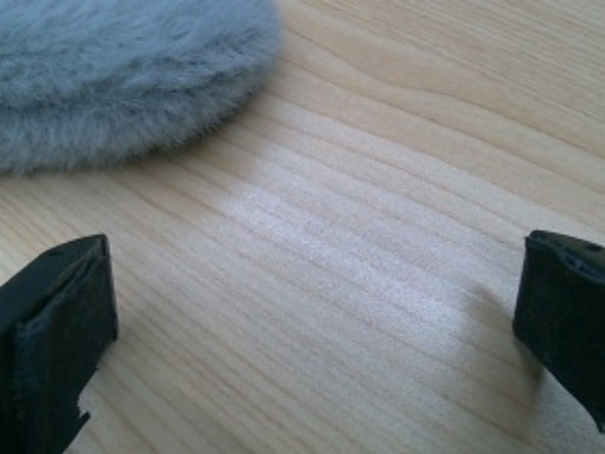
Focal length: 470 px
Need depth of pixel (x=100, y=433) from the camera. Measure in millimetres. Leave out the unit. 90
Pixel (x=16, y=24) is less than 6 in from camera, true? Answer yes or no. yes
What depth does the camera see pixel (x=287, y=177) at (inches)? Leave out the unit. 4.7
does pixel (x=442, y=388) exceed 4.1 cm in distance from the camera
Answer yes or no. yes
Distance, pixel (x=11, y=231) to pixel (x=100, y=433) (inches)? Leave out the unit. 2.1
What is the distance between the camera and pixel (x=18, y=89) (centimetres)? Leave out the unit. 9.8
